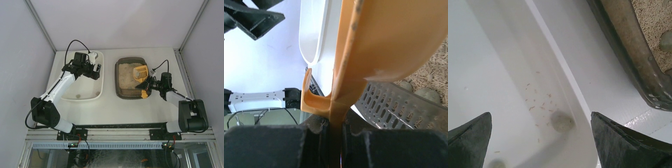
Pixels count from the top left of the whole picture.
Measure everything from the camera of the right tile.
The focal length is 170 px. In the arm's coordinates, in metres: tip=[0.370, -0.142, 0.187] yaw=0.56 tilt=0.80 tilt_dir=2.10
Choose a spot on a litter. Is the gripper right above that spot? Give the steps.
Litter: at (668, 40)
Spot straight below the gripper: (539, 98)
Error right in the image ≈ 0.231 m
Error up in the image ≈ 0.103 m
Image right, in the arm's axes = (cos(yaw), sin(yaw)) = (cos(0.56), sin(0.56)) = (0.847, 0.531)
Image up, in the arm's axes = (-sin(yaw), cos(yaw)) = (-0.531, 0.847)
Move = error right * image right + error up * image up = 0.231 * (0.847, 0.531) + 0.103 * (-0.531, 0.847) = (0.141, 0.210) m
Target = tip + move = (0.370, -0.142) + (0.141, 0.210) = (0.511, 0.068) m
Distance to move = sqrt(0.141^2 + 0.210^2) = 0.253 m
Lined up (within 0.02 m)? 0.253 >= 0.02, so no
